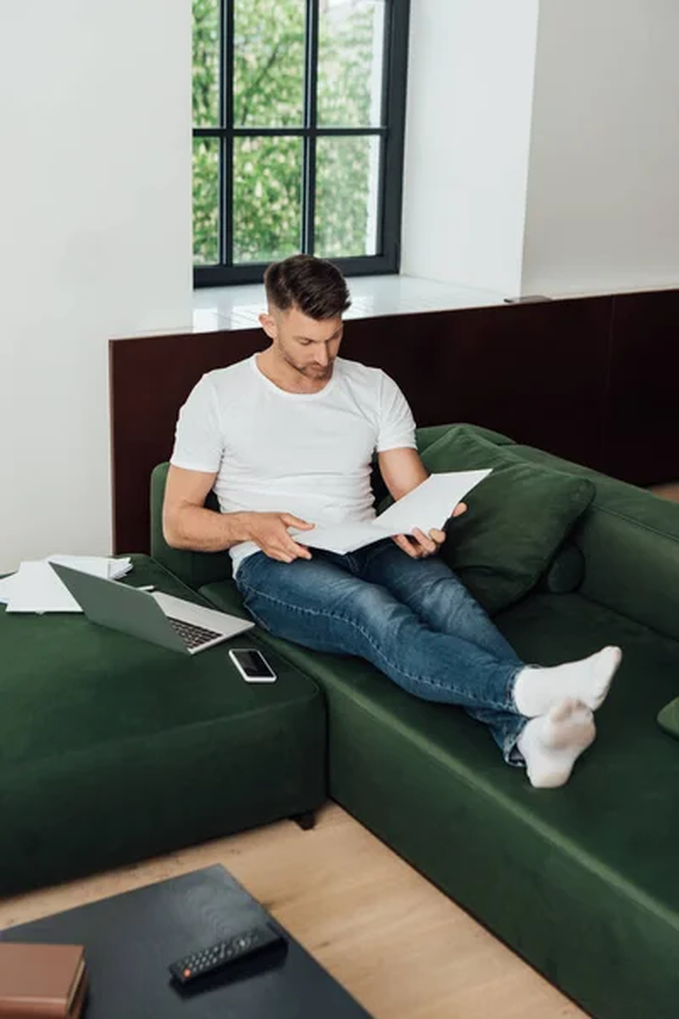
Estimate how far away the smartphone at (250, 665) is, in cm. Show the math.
Opposite edges: (229, 650), (276, 681)
Real size across the line of sight ≈ 11.6 cm
Size in pixels = √((276 − 229)² + (681 − 650)²) = 56 px
Focal length ≈ 1380 px
Distance from the camera = focal length × real size ÷ size in pixels = 1380 × 11.6 ÷ 56 = 285.9 cm
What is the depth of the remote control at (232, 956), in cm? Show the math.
Opposite edges: (170, 979), (278, 931)
Real size across the line of sight ≈ 16.5 cm
Size in pixels = √((278 − 170)² + (979 − 931)²) = 118 px
Distance from the camera = focal length × real size ÷ size in pixels = 1380 × 16.5 ÷ 118 = 193.0 cm
